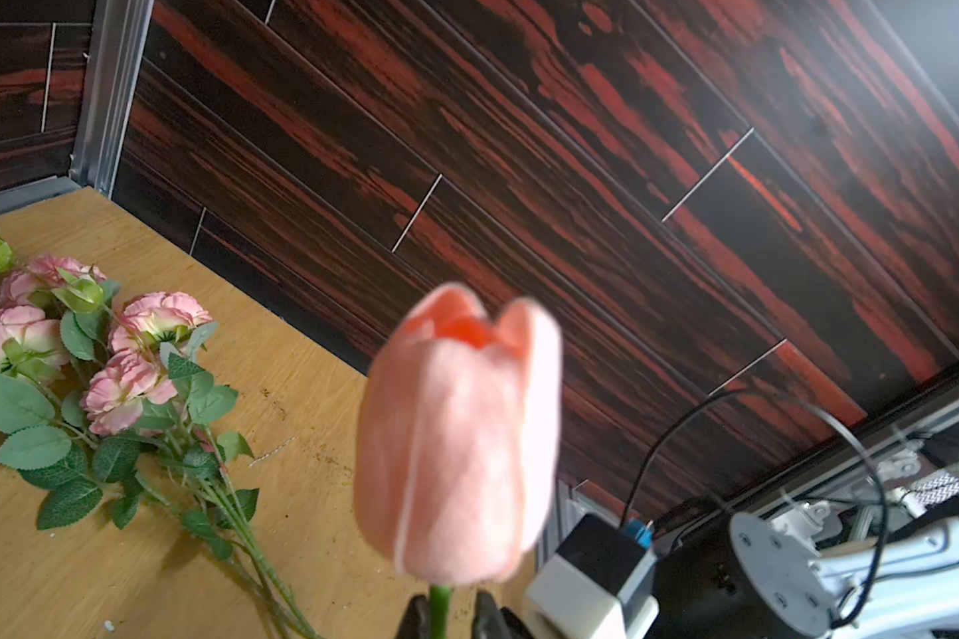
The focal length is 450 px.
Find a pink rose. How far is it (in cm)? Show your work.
Position in the image: (128, 380)
Edge pixels: (104, 366), (138, 418)
Size in pixels = sqrt((138 - 104)**2 + (418 - 366)**2) = 62 px
True size ~ 4.5 cm
Depth = focal length * true size / size in pixels = 450 * 4.5 / 62 = 32.7 cm
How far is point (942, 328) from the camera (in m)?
0.522
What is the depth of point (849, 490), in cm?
61.5
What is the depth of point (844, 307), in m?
0.525
